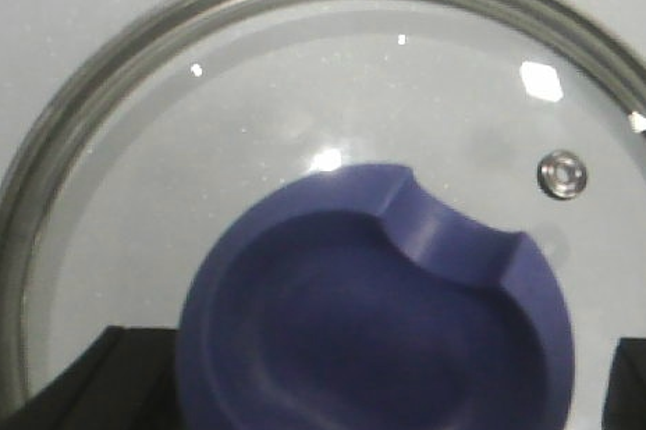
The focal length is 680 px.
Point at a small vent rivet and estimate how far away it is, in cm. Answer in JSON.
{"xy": [563, 173], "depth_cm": 15.6}
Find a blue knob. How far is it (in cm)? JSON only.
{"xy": [379, 388], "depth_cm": 10.5}
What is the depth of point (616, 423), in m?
0.105
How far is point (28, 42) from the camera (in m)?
0.155
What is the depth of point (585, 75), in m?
0.160
